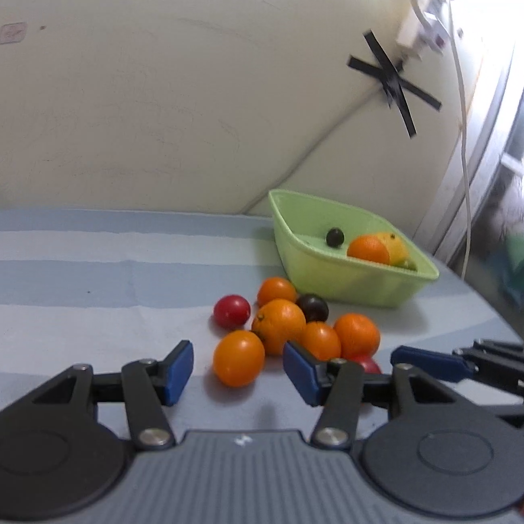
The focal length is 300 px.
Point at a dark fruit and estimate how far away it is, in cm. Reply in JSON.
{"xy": [335, 237], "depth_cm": 36.1}
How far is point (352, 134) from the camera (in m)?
0.379
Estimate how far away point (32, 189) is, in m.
0.276
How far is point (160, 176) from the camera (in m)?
0.334
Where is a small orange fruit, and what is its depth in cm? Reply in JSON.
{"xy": [238, 358], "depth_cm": 16.0}
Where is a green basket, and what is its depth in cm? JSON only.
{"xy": [348, 278], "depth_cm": 24.3}
